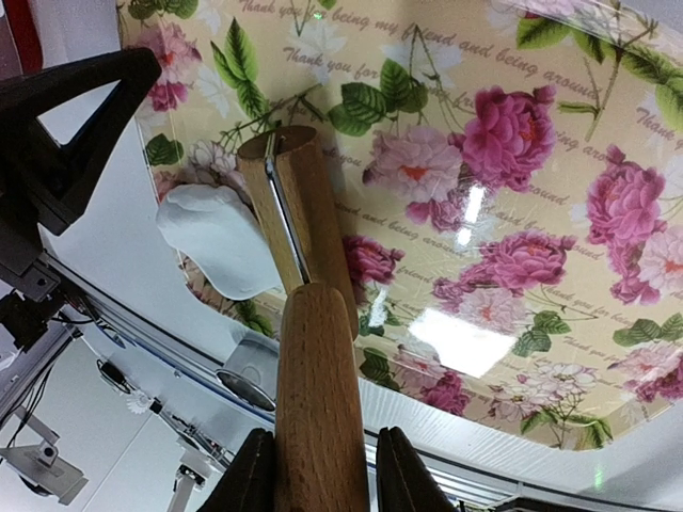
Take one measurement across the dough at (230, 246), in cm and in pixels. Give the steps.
Physical size ≈ 7.2 cm
Edge pixels: (172, 189), (272, 288)
Size in the image = sqrt((272 - 172)^2 + (288 - 189)^2) = 141 px
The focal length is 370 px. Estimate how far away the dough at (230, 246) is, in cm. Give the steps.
Depth = focal length * physical size / size in the image = 370 * 7.2 / 141 = 18.9 cm
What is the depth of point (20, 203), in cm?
11.0
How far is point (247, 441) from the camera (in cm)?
8.5
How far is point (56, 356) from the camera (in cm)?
65.3
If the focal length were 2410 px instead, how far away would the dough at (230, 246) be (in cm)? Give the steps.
Depth = focal length * physical size / size in the image = 2410 * 7.2 / 141 = 123.1 cm
